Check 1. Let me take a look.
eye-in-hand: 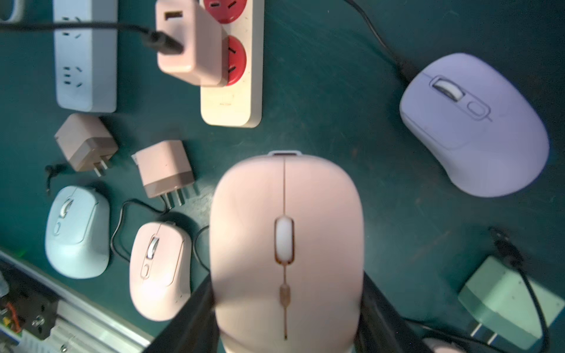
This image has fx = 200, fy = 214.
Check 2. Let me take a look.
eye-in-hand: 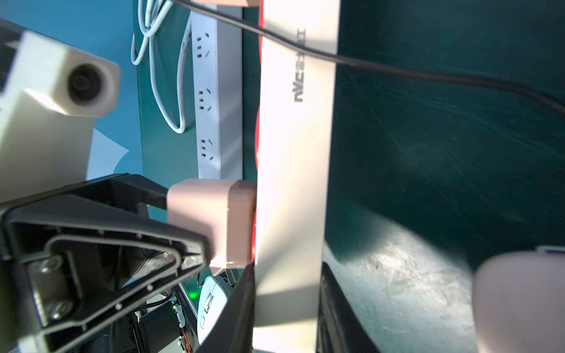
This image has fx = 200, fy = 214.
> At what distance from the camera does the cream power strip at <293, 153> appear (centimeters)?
around 7.3 centimetres
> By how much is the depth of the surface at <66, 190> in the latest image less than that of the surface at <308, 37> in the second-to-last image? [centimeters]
6.0 centimetres
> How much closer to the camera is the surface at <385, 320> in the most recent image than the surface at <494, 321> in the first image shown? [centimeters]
3.4 centimetres
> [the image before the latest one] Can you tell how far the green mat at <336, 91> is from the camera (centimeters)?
around 17.5 centimetres
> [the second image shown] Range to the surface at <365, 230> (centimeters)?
around 11.9 centimetres
